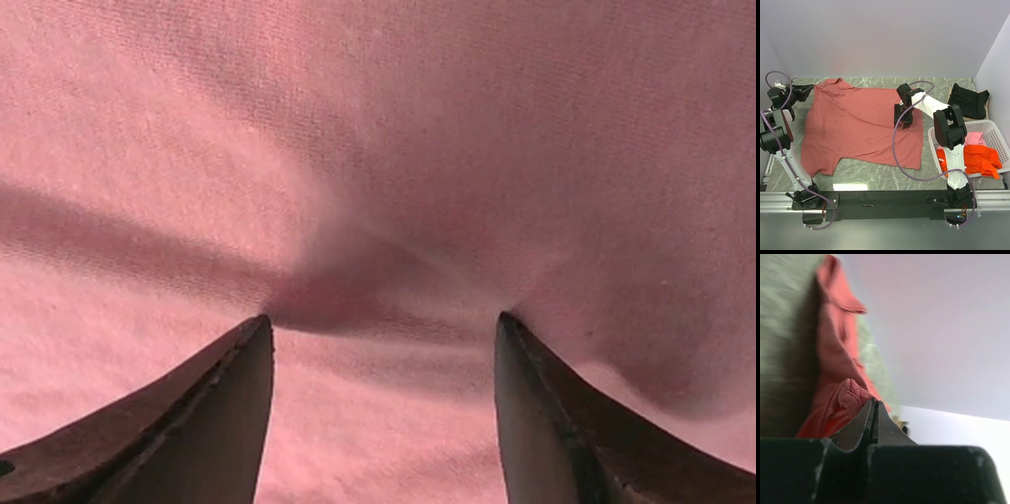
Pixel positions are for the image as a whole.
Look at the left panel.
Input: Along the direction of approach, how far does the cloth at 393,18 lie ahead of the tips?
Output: 13 mm.
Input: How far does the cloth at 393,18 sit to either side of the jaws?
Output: Right 3 mm.
